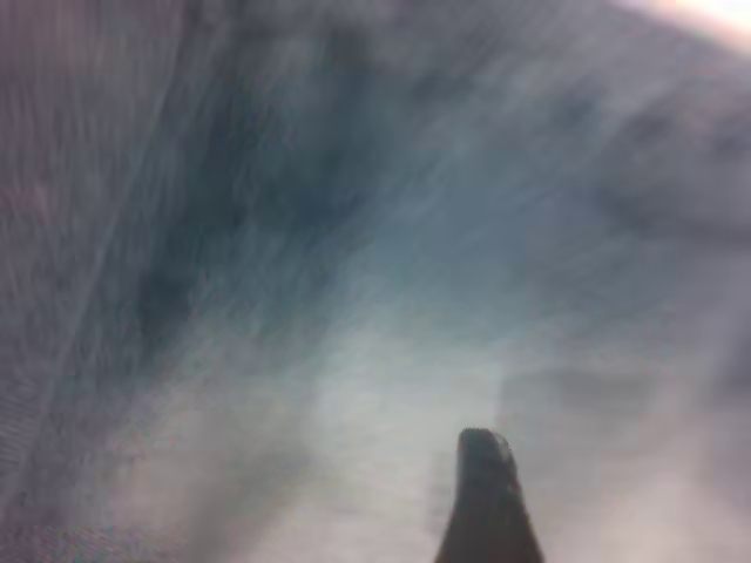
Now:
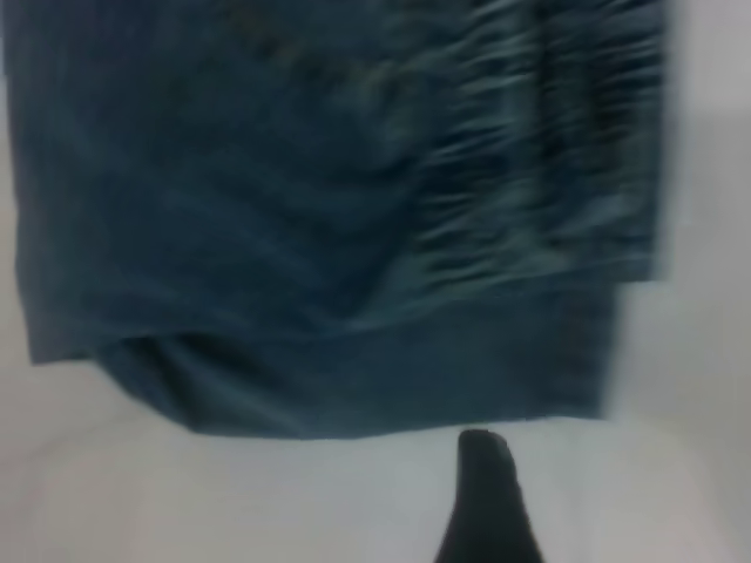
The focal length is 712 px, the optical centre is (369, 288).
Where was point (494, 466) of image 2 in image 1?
on the gripper
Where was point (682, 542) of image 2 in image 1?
out of view
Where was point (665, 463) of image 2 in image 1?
out of view
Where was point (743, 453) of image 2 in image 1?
out of view
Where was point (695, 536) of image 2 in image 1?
out of view
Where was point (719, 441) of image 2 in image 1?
out of view
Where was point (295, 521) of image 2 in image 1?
out of view
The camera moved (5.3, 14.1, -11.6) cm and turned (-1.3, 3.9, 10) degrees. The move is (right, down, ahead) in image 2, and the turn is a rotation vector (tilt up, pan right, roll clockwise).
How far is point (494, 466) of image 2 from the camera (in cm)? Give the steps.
Same point in image 1: it moves with the camera, so can't triangulate
Depth ≈ 10.8 cm
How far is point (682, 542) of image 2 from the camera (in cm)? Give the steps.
Same point in image 1: out of view, so can't triangulate
Depth ≈ 30.2 cm
